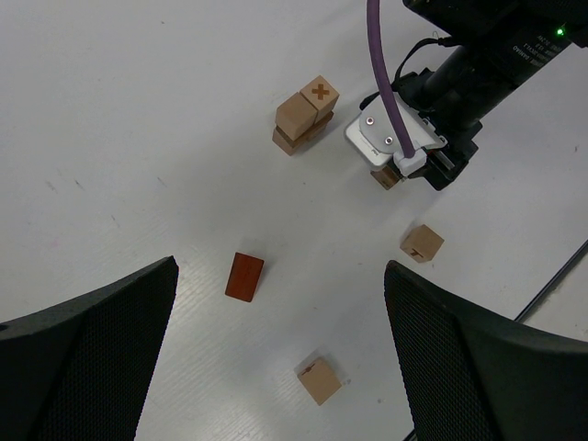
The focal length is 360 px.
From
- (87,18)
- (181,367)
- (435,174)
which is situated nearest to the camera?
(435,174)

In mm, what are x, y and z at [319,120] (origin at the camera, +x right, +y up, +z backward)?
(29, 111, -391)

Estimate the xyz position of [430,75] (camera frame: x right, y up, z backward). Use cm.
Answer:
(12.7, 13.6, -33.0)

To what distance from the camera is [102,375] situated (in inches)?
3.63

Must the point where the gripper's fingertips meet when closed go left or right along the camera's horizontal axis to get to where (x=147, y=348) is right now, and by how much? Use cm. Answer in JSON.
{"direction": "left", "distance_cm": 4.3}

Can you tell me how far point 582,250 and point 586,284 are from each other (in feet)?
0.14

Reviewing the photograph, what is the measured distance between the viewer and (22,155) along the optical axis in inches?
15.20

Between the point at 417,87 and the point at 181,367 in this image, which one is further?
the point at 181,367

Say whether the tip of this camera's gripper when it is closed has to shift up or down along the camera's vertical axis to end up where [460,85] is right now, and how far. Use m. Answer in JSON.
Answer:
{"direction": "up", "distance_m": 0.126}

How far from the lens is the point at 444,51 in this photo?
48.7cm

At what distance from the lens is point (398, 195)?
17.13 inches

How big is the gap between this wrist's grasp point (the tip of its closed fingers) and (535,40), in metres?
0.23

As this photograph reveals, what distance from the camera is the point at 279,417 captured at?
0.37 metres

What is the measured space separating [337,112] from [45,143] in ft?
1.11

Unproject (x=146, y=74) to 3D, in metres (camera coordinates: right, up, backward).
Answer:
(-0.174, 0.176, -0.424)

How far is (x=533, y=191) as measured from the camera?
0.46 meters

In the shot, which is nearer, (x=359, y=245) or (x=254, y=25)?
(x=359, y=245)

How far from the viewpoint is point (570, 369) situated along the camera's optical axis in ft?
0.16

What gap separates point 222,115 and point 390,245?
0.824 feet

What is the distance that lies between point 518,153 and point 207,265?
422 mm

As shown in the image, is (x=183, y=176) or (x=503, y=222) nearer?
(x=183, y=176)

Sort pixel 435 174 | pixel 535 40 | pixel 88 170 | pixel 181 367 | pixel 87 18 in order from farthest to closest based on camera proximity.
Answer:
pixel 87 18 → pixel 88 170 → pixel 181 367 → pixel 435 174 → pixel 535 40

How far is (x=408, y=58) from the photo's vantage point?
43.6 centimetres

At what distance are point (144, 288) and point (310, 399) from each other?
12.24 inches

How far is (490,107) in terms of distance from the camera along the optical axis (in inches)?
11.51

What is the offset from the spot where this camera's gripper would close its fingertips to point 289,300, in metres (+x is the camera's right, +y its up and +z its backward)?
(0.003, -0.067, -0.243)

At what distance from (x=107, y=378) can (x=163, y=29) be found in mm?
458
